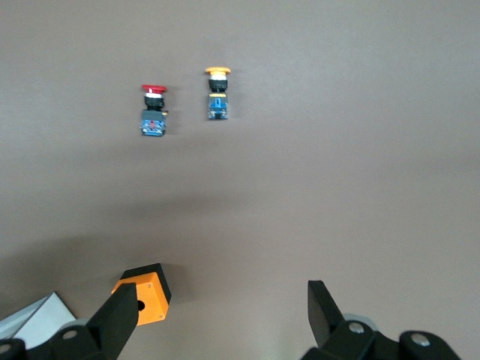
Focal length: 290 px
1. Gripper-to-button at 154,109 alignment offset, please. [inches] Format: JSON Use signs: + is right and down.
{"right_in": -4.9, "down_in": -5.4}
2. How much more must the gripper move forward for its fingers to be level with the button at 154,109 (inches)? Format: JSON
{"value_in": 12.2}
